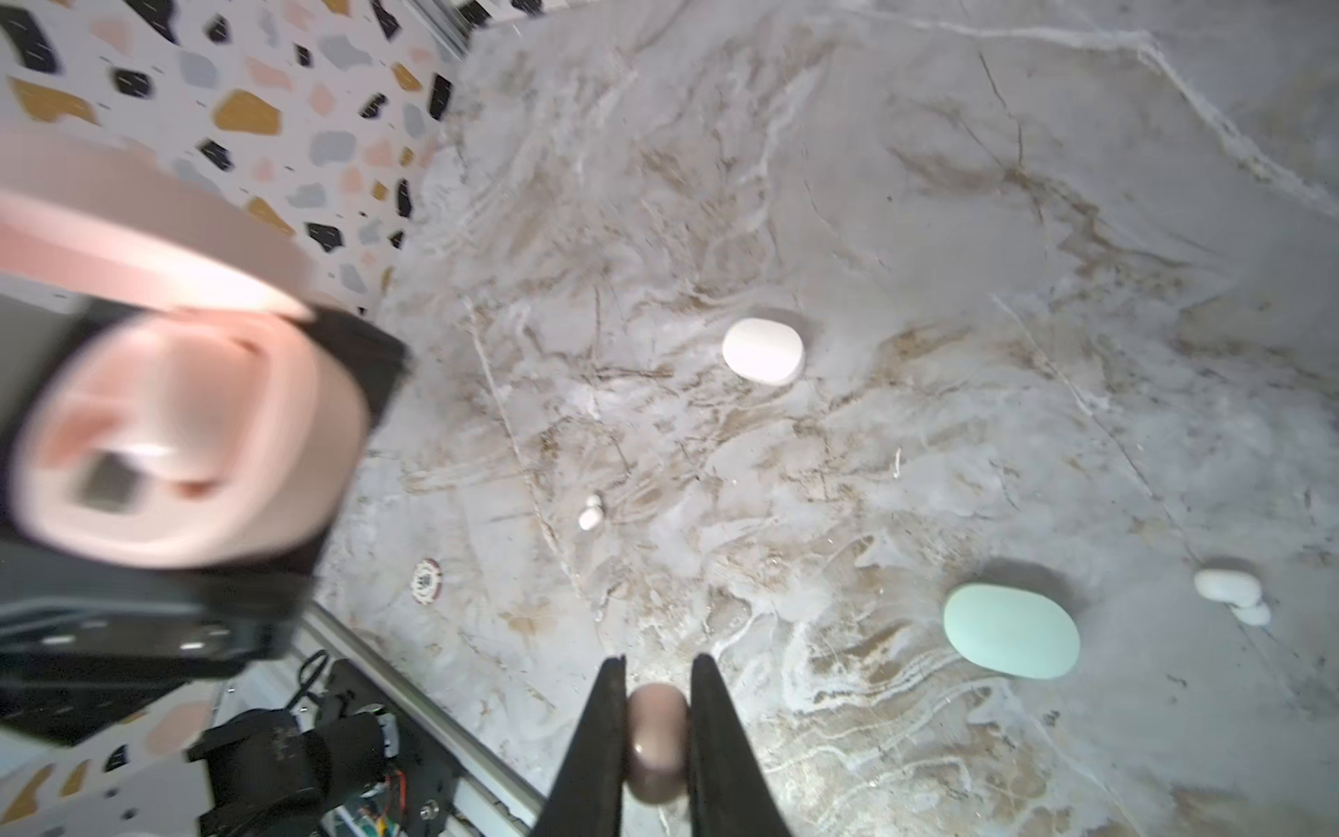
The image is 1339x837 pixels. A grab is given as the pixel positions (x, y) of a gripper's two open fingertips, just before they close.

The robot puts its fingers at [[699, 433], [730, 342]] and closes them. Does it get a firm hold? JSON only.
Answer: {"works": false, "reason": "finger_hits_object"}

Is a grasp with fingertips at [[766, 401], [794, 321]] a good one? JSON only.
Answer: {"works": true}

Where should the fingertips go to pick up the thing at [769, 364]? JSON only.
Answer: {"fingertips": [[755, 398], [780, 317]]}

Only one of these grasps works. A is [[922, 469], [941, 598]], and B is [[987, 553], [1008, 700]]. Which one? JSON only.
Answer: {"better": "B", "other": "finger_hits_object"}

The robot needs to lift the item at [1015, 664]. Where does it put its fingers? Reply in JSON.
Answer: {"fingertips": [[997, 564], [1006, 688]]}

